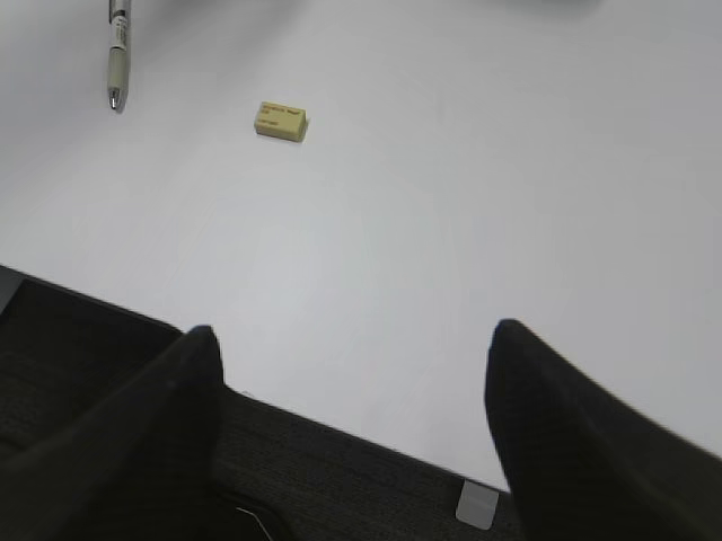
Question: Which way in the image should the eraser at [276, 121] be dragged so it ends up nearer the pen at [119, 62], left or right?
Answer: left

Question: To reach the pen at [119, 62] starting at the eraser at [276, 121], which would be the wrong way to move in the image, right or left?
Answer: right

